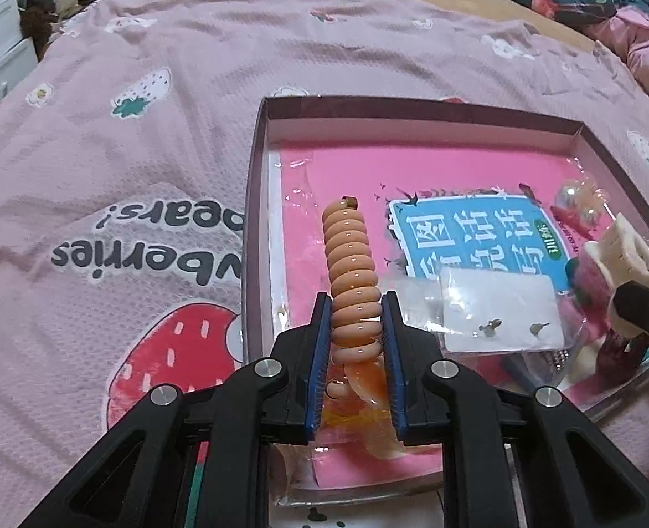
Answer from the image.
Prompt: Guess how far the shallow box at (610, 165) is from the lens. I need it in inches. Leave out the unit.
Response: 8.7

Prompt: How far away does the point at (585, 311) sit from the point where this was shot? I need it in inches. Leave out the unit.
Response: 6.8

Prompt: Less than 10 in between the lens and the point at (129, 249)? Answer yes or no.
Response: Yes.

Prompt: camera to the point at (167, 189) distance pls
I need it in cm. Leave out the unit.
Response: 19.6

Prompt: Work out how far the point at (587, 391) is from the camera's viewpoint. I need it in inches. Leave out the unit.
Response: 5.7

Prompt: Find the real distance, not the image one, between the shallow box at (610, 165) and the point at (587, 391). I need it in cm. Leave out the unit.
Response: 21.1

